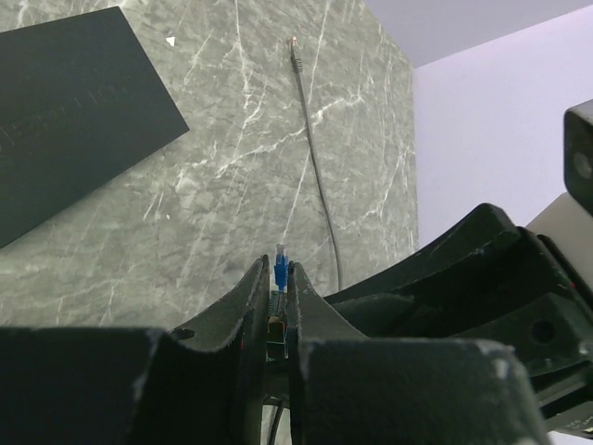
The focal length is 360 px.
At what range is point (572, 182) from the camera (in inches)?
4.95

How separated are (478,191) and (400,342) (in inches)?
30.82

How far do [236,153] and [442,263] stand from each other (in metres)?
0.269

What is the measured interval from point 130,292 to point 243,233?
12.9 centimetres

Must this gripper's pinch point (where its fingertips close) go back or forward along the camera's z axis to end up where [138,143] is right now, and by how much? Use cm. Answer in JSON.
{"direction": "forward", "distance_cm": 11.5}

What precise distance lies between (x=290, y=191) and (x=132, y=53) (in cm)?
22.6

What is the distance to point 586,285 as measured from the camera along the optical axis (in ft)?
0.415

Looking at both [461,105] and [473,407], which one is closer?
[473,407]

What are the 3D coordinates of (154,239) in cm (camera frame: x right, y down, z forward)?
(-11.5, 1.2, 29.5)

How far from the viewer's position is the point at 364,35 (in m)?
0.639

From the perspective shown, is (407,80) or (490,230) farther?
(407,80)

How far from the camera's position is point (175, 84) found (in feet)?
1.062

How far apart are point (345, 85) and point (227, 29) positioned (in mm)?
242

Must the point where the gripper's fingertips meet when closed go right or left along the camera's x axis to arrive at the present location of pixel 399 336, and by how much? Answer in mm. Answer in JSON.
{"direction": "right", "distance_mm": 57}

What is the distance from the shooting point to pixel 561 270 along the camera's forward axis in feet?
0.432

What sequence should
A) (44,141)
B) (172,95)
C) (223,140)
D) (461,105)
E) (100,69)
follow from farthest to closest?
(461,105), (223,140), (172,95), (100,69), (44,141)

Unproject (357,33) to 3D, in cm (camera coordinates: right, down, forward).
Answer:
(10.7, -32.8, 62.0)

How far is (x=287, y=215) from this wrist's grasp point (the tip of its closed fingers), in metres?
0.285

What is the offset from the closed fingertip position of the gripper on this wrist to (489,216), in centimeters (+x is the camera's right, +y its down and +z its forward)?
(8.7, -2.1, 0.2)

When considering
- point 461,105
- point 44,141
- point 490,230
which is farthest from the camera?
point 461,105

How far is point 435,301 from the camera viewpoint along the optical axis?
0.163 metres

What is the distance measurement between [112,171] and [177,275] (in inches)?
4.11

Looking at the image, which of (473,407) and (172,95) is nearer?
(473,407)

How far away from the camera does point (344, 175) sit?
543mm

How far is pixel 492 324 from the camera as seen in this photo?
12.9 centimetres

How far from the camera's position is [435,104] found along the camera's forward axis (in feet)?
2.654

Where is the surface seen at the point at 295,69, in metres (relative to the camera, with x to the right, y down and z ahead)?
(0.000, -0.200, 0.467)
